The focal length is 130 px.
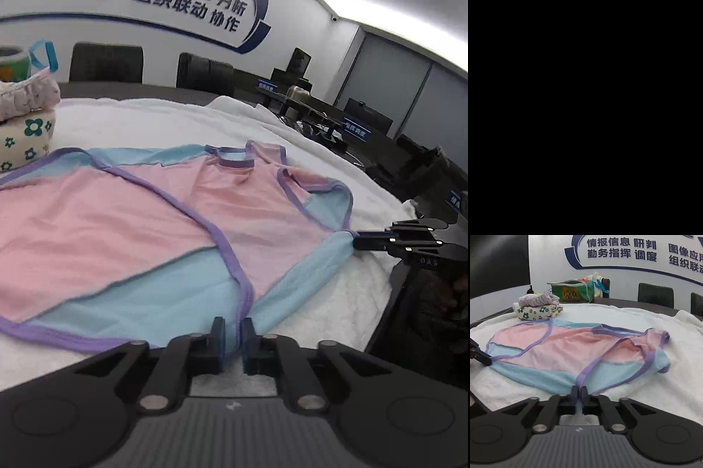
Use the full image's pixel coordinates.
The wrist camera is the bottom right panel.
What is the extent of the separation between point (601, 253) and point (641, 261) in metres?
0.821

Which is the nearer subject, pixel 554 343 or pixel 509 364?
pixel 509 364

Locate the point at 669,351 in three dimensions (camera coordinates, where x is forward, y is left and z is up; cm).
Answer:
(28.3, -20.3, 0.3)

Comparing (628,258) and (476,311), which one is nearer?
(476,311)

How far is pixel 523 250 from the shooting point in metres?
1.954

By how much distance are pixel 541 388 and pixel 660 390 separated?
181 millimetres

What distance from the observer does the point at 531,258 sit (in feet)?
7.366

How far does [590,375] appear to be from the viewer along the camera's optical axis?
195mm

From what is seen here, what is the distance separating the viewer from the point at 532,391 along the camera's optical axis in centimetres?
17.9

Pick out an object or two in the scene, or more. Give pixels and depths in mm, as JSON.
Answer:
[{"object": "green bag", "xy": [574, 290], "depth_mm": 799}]

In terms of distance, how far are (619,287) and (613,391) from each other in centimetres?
267.8

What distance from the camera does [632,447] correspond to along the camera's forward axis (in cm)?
4.2

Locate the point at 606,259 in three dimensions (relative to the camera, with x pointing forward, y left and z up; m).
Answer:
(2.209, -0.425, 1.852)

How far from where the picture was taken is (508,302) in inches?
84.03

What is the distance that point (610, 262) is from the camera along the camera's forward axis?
2217 mm

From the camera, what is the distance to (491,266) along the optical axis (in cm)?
152.0

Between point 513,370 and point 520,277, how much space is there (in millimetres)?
2761

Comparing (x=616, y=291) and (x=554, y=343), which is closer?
(x=554, y=343)
